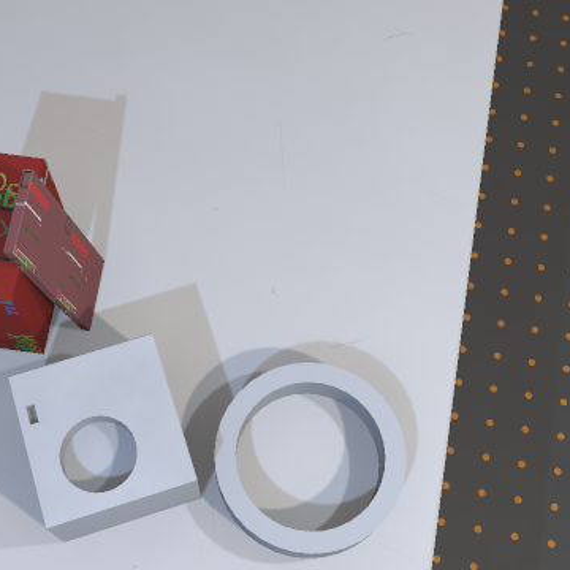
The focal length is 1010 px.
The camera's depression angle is 69°.
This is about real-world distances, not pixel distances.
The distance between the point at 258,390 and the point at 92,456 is 9.2 cm.
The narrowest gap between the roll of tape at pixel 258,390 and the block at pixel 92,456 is 1.0 cm.
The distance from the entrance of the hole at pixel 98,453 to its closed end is 1.3 cm.
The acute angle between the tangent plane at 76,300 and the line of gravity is 11°.
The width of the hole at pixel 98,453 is 3.7 cm.
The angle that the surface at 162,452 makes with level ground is 0°.
